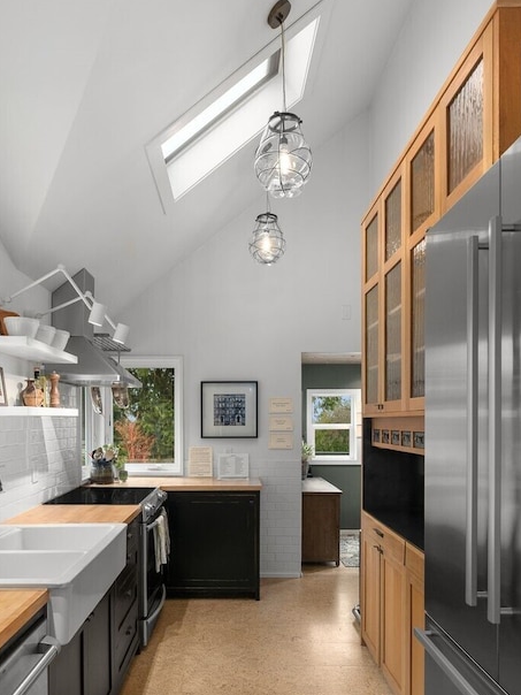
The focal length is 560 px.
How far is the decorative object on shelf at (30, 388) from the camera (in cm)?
307.0
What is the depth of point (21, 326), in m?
2.648
